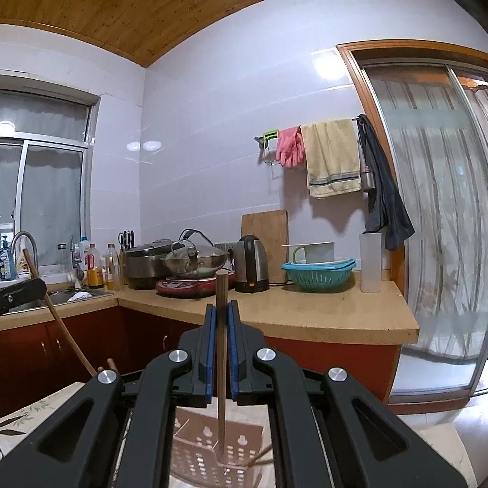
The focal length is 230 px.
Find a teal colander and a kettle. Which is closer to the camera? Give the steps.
Teal colander: at (309, 277), depth ≈ 79.9 cm
Kettle: at (250, 256), depth ≈ 91.1 cm
Depths: 79.9 < 91.1
Closer to the camera: teal colander
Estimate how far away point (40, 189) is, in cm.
128.5
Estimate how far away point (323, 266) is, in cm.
74.6
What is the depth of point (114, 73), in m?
1.49
